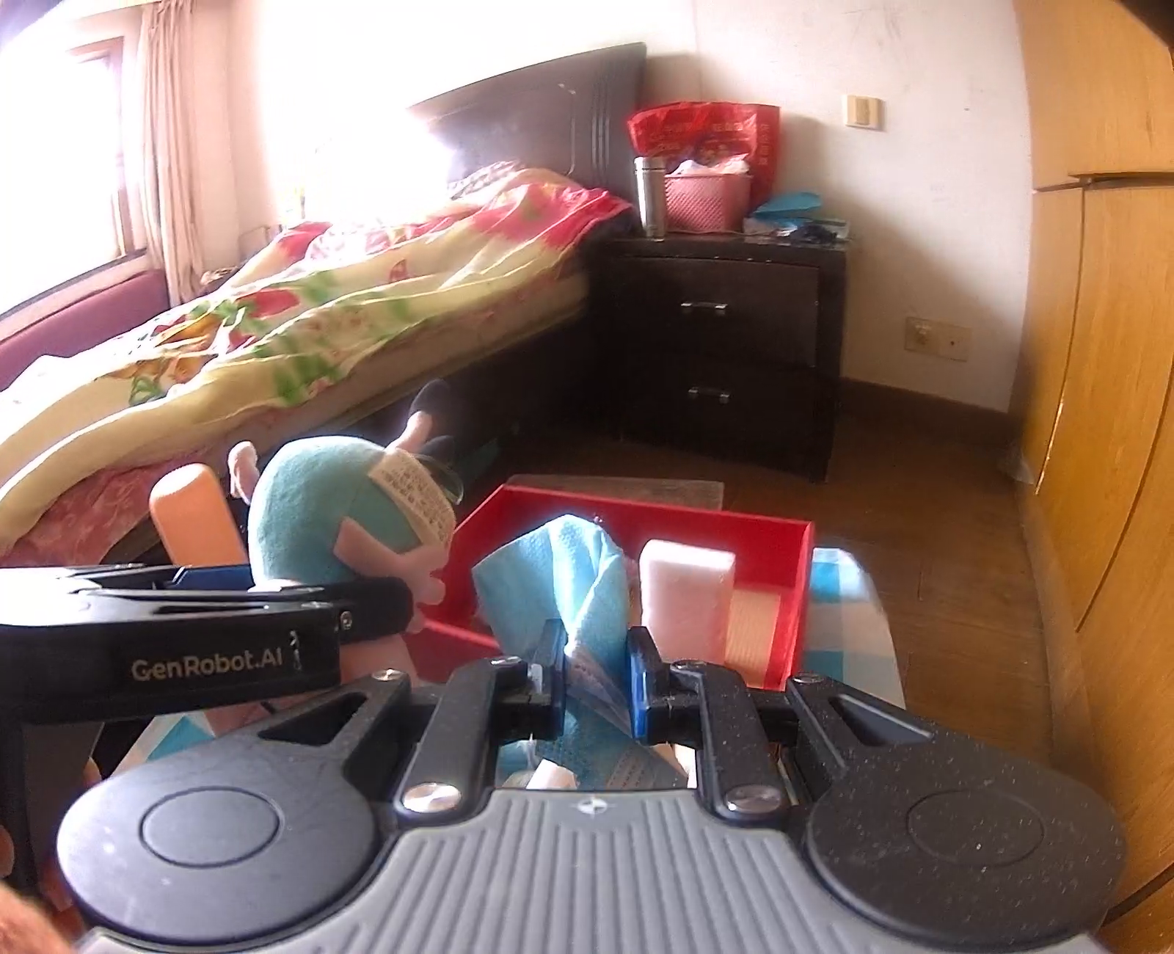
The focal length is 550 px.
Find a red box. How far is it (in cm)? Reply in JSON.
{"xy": [772, 548], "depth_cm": 42.6}
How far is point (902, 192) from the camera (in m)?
0.98
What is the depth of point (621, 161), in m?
1.16
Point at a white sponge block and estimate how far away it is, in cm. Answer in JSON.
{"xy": [687, 584], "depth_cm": 33.9}
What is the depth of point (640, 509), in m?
0.46
